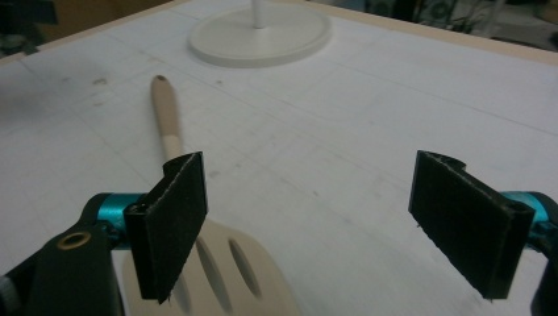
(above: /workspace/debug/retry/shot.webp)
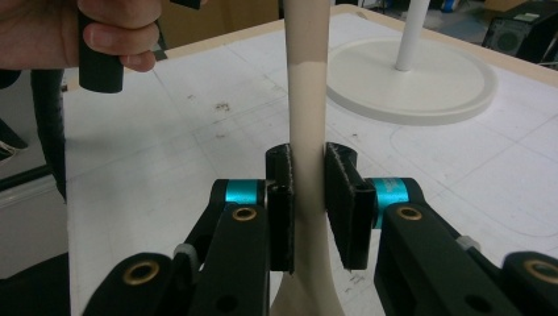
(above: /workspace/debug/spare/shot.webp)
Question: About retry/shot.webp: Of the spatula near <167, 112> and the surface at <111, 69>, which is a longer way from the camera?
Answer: The surface at <111, 69> is the more distant one.

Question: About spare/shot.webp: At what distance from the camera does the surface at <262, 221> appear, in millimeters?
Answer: About 64 mm from the camera.

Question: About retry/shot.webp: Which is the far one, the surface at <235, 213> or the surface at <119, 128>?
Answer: the surface at <119, 128>

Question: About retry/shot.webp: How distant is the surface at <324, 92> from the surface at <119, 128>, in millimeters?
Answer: roughly 214 mm

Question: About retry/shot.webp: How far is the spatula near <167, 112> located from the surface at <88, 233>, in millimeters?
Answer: Just about 234 mm.

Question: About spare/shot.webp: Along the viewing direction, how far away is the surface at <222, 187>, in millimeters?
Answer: Estimated at 83 mm.

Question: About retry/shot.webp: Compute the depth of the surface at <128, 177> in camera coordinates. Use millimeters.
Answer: About 237 mm.

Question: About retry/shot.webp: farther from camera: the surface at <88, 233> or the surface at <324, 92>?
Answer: the surface at <324, 92>

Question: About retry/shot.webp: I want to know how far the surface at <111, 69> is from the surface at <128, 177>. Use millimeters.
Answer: I'd say 223 mm.

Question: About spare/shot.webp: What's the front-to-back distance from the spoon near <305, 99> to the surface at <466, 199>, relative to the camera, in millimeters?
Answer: Estimated 130 mm.

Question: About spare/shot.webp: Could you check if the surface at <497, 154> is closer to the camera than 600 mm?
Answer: yes

